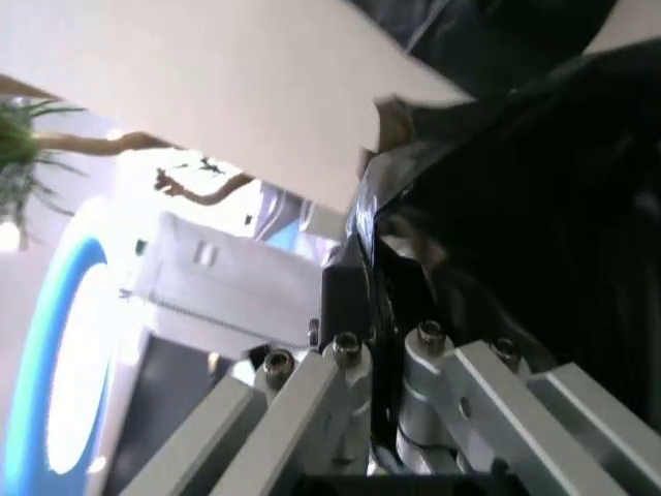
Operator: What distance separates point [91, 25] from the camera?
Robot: Maybe 559 mm.
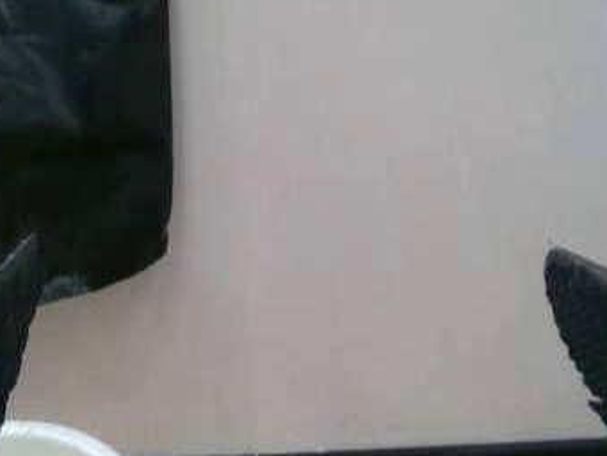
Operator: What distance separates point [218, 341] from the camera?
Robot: Maybe 626 mm.
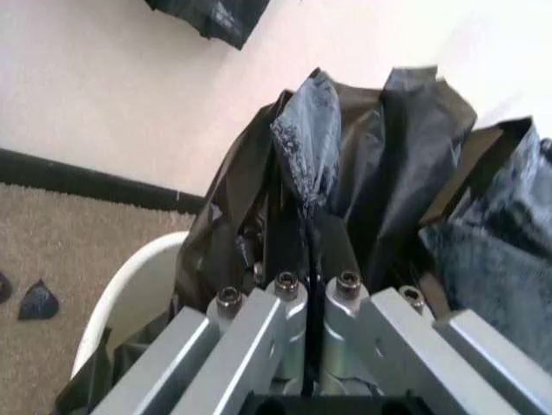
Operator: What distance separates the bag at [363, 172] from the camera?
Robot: Maybe 138 mm.
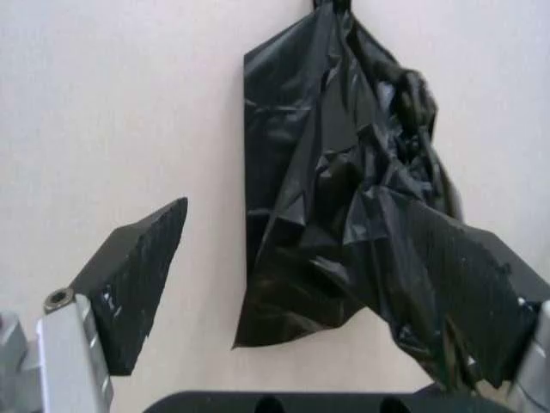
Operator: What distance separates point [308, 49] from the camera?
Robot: Maybe 402 mm.
